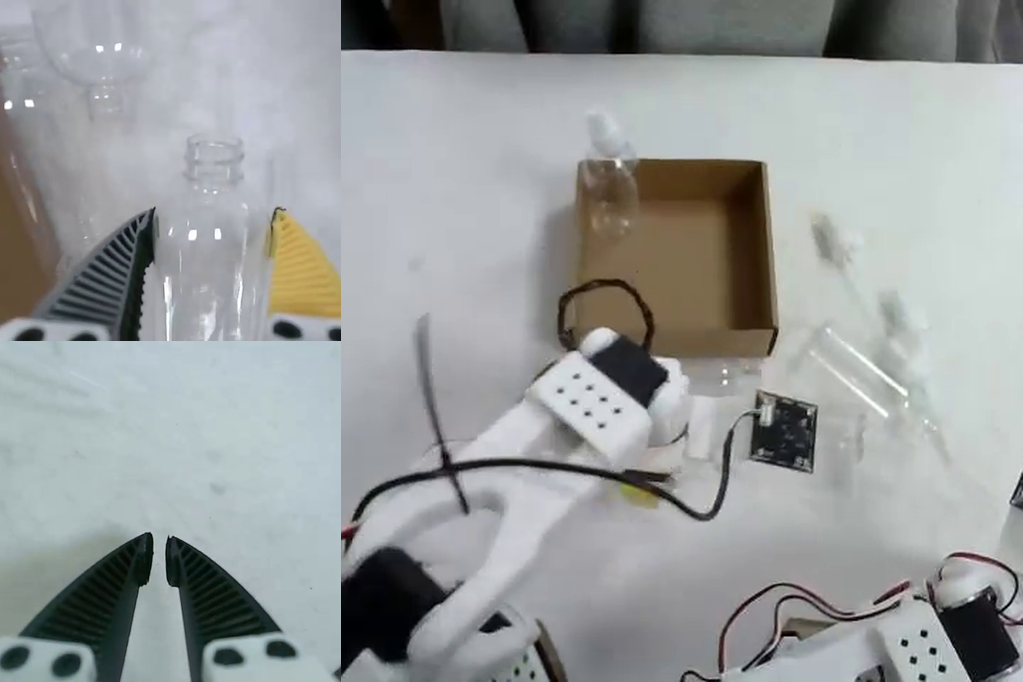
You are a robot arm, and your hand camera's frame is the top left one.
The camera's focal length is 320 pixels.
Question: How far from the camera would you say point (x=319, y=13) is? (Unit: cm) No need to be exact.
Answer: 14 cm

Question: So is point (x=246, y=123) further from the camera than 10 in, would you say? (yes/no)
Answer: no

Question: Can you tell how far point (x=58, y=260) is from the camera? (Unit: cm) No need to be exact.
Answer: 21 cm

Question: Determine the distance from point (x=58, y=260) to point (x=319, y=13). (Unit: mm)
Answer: 198 mm

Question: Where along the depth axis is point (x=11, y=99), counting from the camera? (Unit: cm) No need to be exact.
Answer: 18 cm

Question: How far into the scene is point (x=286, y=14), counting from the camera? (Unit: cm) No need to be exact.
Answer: 14 cm

